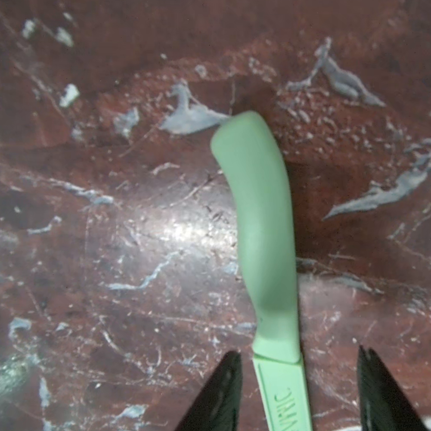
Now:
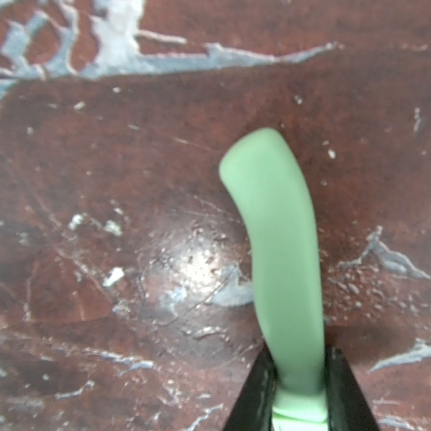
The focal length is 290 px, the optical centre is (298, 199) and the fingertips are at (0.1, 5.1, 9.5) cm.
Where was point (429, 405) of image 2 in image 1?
[386, 263]
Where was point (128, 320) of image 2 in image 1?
[87, 148]
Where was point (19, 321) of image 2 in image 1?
out of view
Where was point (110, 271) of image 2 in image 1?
[65, 89]
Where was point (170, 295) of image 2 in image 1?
[123, 119]
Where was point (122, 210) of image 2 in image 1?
[70, 15]
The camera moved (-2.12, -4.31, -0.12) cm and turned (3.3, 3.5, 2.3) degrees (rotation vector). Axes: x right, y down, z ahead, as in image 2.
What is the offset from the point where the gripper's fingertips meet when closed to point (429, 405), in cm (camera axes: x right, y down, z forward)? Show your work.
Match in image 1: (386, 263)
Lens distortion: small
Without the rotation = (386, 263) rotated by (-3.3, -3.5, -2.3) degrees = (371, 276)
Disparity in y = 276 − 405 = -129 px
Pixels from centre = 276 − 199 = 77 px
Depth = (focal length × move down − pixels from centre × move ahead) ÷ disparity = (290 × (-4.31) − 77 × (-0.12)) ÷ (-129) = (-1249.9 − (-9.24)) ÷ (-129) = -1240.66 ÷ (-129) = 9.6 cm
Right of the camera ≈ 4.4 cm
Down from the camera ≈ 6.4 cm
From the fingertips = (right, down, depth) − fingertips = (4.4, 6.4, 9.6) − (0.1, 5.1, 9.5) = (4.3, 1.3, 0.1) cm
Would the fingertips close on that exact spot? maybe
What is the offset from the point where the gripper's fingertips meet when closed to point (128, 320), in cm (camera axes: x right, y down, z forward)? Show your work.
Match in image 1: (87, 148)
Lens distortion: small
Without the rotation = (87, 148) rotated by (-3.3, -3.5, -2.3) degrees = (59, 172)
Disparity in y = 172 − 320 = -148 px
Pixels from centre = 172 − 199 = -27 px
Depth = (focal length × move down − pixels from centre × move ahead) ÷ disparity = (290 × (-4.31) − (-27) × (-0.12)) ÷ (-148) = (-1249.9 − 3.24) ÷ (-148) = -1253.14 ÷ (-148) = 8.5 cm
Right of the camera ≈ -4.9 cm
Down from the camera ≈ 3.3 cm
From the fingertips = (right, down, depth) − fingertips = (-4.9, 3.3, 8.5) − (0.1, 5.1, 9.5) = (-5.0, -1.8, -1.0) cm
Would the fingertips close on that exact spot? no
